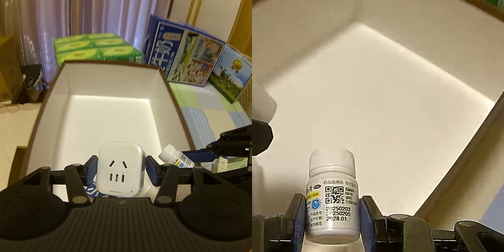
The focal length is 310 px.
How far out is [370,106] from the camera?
355 mm

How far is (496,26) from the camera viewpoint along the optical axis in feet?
1.008

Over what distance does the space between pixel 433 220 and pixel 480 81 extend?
0.592 feet

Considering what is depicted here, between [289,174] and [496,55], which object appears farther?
[496,55]

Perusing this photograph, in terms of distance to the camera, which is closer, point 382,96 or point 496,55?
point 496,55

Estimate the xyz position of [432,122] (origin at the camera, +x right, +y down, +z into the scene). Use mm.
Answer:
(60, -4, 349)

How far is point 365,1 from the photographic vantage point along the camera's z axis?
0.406m

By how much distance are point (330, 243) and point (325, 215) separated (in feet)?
0.050

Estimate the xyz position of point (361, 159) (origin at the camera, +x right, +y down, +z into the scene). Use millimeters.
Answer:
(-17, 34, 314)

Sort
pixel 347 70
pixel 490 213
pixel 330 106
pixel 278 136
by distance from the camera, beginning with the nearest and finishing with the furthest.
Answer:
pixel 490 213
pixel 278 136
pixel 330 106
pixel 347 70

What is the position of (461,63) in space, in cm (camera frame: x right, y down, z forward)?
(10.4, -7.5, 37.3)

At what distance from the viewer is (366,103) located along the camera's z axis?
357mm

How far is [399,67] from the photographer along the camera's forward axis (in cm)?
39.5

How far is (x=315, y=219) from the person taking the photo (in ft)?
0.415

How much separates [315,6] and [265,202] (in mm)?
238

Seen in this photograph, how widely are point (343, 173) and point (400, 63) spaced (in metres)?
0.282

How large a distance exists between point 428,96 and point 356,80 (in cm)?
8.8

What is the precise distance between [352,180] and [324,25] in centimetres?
30.8

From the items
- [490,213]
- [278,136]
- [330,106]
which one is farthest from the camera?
[330,106]

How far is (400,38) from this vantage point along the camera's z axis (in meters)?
0.411

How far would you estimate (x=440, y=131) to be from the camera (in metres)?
0.343

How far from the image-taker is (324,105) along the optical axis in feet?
1.148

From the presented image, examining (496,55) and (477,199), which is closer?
(477,199)
